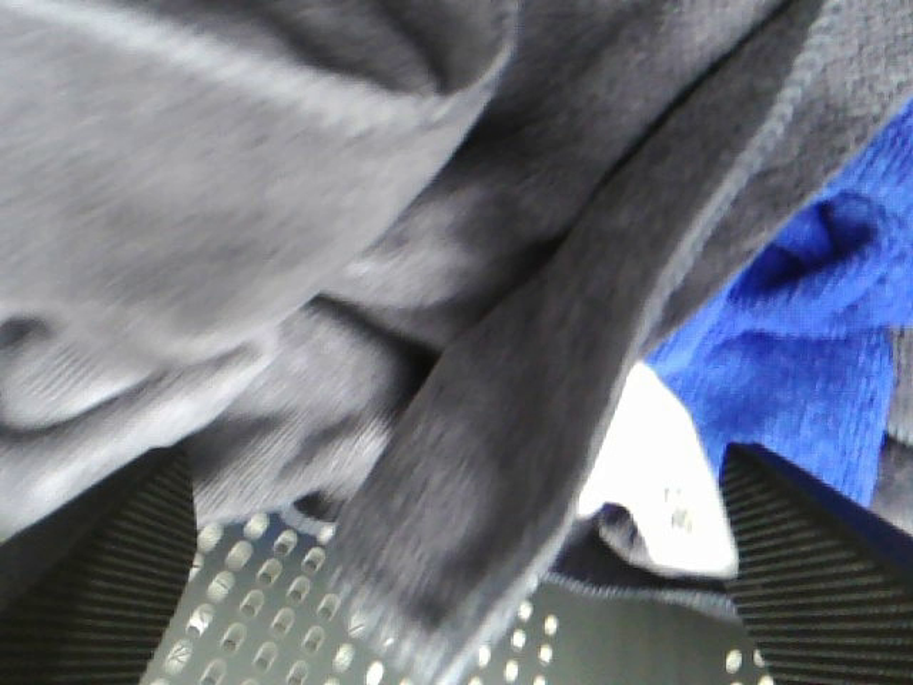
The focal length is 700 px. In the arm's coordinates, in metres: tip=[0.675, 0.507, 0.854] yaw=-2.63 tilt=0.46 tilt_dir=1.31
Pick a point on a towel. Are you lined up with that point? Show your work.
Towel: at (471, 358)
Where the gripper would land: (458, 483)
Gap right in the picture ≈ -0.007 m
Gap up in the picture ≈ 0.003 m
Picture right, in the arm's axes = (cos(yaw), sin(yaw)) = (cos(-2.63), sin(-2.63)) = (-0.872, -0.490)
Picture up, in the arm's axes = (-sin(yaw), cos(yaw)) = (0.490, -0.872)
Move = gap right × picture right + gap up × picture up = -0.007 × (-0.872, -0.490) + 0.003 × (0.490, -0.872) = (0.008, 0.001) m
New position = tip + move = (0.675, 0.507) + (0.008, 0.001) = (0.683, 0.508) m
Length of the move = √(0.008² + 0.001²) = 0.008 m
Lined up (within 0.02 m)? 0.008 < 0.02, so yes
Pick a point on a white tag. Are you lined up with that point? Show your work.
White tag: at (649, 473)
Where the gripper would land: (458, 483)
Gap right in the picture ≈ 0.030 m
Gap up in the picture ≈ 0.011 m
Picture right, in the arm's axes = (cos(yaw), sin(yaw)) = (cos(-2.63), sin(-2.63)) = (-0.872, -0.490)
Picture up, in the arm's axes = (-sin(yaw), cos(yaw)) = (0.490, -0.872)
Move = gap right × picture right + gap up × picture up = 0.030 × (-0.872, -0.490) + 0.011 × (0.490, -0.872) = (-0.021, -0.024) m
New position = tip + move = (0.675, 0.507) + (-0.021, -0.024) = (0.654, 0.483) m
Length of the move = √((-0.021)² + (-0.024)²) = 0.032 m
Lined up (within 0.02 m)? 0.032 ≥ 0.02, so no
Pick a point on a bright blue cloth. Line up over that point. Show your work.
Bright blue cloth: at (799, 344)
Where the gripper would land: (458, 483)
Gap right in the picture ≈ 0.056 m
Gap up in the picture ≈ 0.004 m
Picture right, in the arm's axes = (cos(yaw), sin(yaw)) = (cos(-2.63), sin(-2.63)) = (-0.872, -0.490)
Picture up, in the arm's axes = (-sin(yaw), cos(yaw)) = (0.490, -0.872)
Move = gap right × picture right + gap up × picture up = 0.056 × (-0.872, -0.490) + 0.004 × (0.490, -0.872) = (-0.047, -0.031) m
New position = tip + move = (0.675, 0.507) + (-0.047, -0.031) = (0.628, 0.476) m
Length of the move = √((-0.047)² + (-0.031)²) = 0.056 m
Already lined up (within 0.02 m)? 0.056 ≥ 0.02, so no
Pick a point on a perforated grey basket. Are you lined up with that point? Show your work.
Perforated grey basket: at (273, 628)
Where the gripper would land: (458, 483)
Gap right in the picture ≈ -0.054 m
Gap up in the picture ≈ -0.097 m
Picture right, in the arm's axes = (cos(yaw), sin(yaw)) = (cos(-2.63), sin(-2.63)) = (-0.872, -0.490)
Picture up, in the arm's axes = (-sin(yaw), cos(yaw)) = (0.490, -0.872)
Move = gap right × picture right + gap up × picture up = -0.054 × (-0.872, -0.490) + (-0.097) × (0.490, -0.872) = (0.000, 0.111) m
New position = tip + move = (0.675, 0.507) + (0.000, 0.111) = (0.675, 0.618) m
Length of the move = √(0.000² + 0.111²) = 0.111 m
Lined up (within 0.02 m)? 0.111 ≥ 0.02, so no
